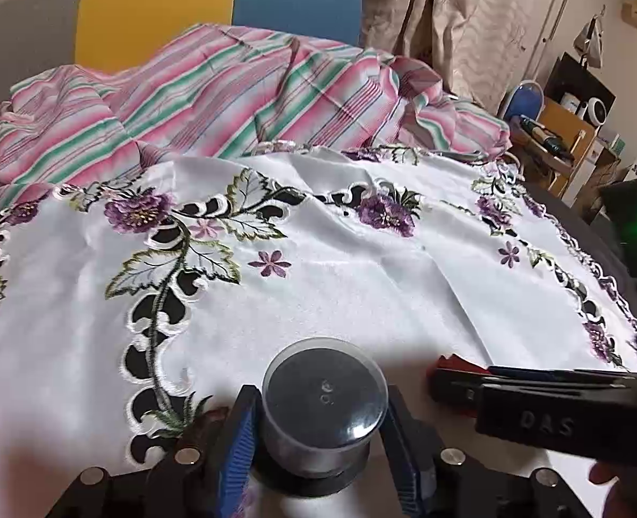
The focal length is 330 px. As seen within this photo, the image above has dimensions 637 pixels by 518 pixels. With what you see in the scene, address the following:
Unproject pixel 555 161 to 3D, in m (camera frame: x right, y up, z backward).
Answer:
(1.217, 0.558, -1.350)

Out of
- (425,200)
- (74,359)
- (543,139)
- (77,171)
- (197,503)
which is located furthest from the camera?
(543,139)

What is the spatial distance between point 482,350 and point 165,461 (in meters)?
0.221

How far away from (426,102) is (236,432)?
0.569 m

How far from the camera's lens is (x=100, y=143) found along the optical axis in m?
0.391

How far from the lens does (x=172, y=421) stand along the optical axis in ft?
0.442

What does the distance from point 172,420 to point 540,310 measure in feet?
1.066

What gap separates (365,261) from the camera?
0.262 meters

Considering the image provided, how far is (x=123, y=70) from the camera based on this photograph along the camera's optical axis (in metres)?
0.569

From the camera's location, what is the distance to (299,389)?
10.0 cm

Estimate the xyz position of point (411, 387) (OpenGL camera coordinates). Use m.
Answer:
(0.056, -0.076, -0.183)

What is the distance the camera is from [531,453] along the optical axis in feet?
0.513

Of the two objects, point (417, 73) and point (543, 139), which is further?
point (543, 139)

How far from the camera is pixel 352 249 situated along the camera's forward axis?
267 mm

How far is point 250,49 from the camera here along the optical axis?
0.520 m

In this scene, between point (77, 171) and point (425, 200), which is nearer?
point (425, 200)

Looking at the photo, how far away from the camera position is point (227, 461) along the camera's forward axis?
69 millimetres

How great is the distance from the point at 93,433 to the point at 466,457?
0.164 m

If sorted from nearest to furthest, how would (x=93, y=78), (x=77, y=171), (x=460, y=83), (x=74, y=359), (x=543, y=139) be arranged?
(x=74, y=359) < (x=77, y=171) < (x=93, y=78) < (x=460, y=83) < (x=543, y=139)

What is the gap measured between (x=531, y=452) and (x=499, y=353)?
0.082m

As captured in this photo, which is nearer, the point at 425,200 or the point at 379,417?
the point at 379,417

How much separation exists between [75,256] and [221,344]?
0.454 ft

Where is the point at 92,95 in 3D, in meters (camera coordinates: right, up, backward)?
(-0.372, 0.292, -0.410)
